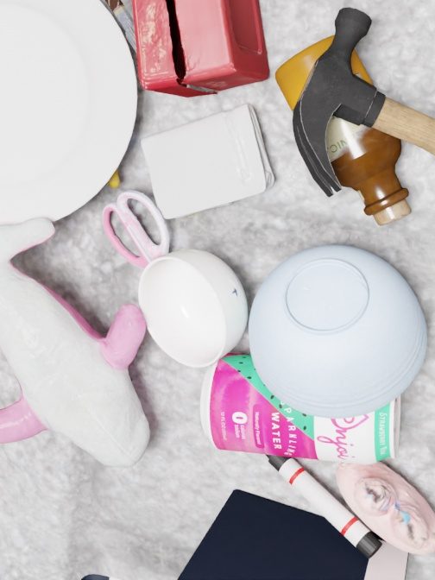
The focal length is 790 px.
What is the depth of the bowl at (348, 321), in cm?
64.7
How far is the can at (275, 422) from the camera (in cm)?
70.2
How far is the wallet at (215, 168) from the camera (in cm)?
72.3
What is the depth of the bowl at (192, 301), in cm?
70.9
